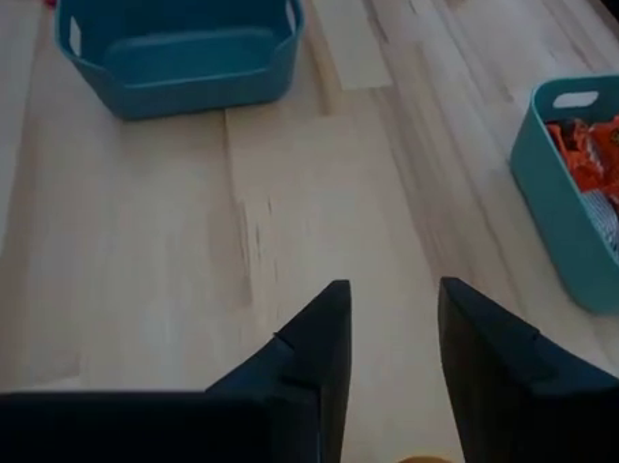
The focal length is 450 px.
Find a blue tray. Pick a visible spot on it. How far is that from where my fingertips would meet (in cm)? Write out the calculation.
Where the fingertips would meet: pixel (386, 296), depth: about 10.9 cm
Blue tray: pixel (179, 41), depth: about 35.9 cm
Ahead = object depth - fingertip depth = 35.9 - 10.9 = 25.0 cm
Right of the fingertips: about -14.4 cm
Down from the fingertips: about -16.5 cm
Total distance = sqrt(ahead^2 + right^2 + down^2) = sqrt(25.0^2 + (-14.4)^2 + (-16.5)^2) = 33.2 cm
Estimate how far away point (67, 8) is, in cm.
29.2
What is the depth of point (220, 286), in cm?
25.9
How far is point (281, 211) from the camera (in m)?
0.289
